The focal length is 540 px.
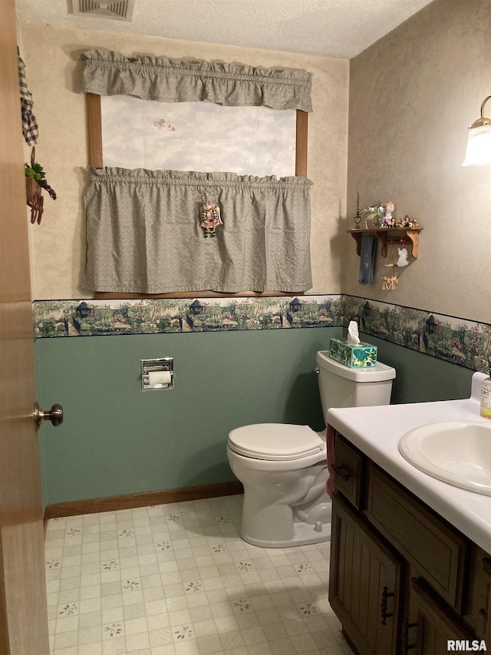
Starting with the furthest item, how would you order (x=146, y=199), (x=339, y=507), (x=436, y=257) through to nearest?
1. (x=146, y=199)
2. (x=436, y=257)
3. (x=339, y=507)

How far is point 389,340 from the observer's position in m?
2.60

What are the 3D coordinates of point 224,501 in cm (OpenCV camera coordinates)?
(-12, 95, 294)

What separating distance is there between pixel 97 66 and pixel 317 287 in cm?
157

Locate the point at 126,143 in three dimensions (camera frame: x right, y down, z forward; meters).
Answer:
(-0.58, -0.90, 2.62)

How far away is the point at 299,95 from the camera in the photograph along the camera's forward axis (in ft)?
9.17

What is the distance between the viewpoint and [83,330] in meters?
2.68

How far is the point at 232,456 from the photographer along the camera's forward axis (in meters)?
2.47

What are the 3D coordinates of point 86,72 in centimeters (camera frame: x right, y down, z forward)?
(-74, -119, 249)

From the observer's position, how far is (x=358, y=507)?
5.39ft

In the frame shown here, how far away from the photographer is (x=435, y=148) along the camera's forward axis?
2.20 meters

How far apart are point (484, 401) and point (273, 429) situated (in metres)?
1.12

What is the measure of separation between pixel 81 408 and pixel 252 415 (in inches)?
36.2

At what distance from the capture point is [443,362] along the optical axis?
2205 millimetres

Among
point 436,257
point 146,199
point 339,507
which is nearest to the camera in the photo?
point 339,507

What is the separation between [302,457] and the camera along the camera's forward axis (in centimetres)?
240

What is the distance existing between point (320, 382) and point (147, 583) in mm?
1243

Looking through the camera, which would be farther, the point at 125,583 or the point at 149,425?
the point at 149,425

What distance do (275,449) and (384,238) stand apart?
111 centimetres

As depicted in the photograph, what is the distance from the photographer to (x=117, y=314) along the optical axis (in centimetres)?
271

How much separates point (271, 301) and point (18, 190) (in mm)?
1869

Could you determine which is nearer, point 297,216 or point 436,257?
point 436,257
